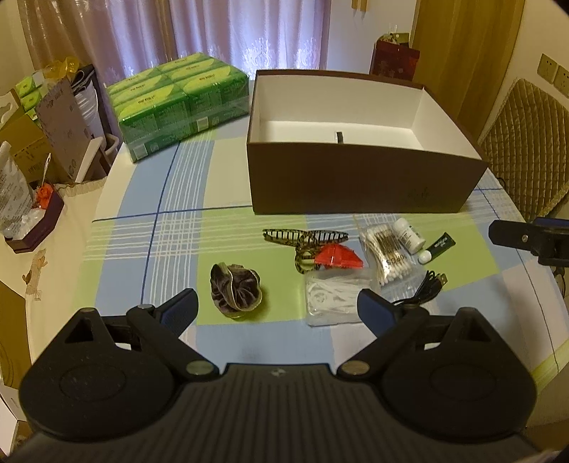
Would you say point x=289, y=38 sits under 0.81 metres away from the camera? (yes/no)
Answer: No
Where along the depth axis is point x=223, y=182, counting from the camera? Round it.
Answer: About 0.40 metres
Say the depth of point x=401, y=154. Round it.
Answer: About 0.28 metres
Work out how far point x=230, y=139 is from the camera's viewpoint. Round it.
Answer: About 0.47 metres
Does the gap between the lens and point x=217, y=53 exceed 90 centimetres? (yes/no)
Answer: Yes
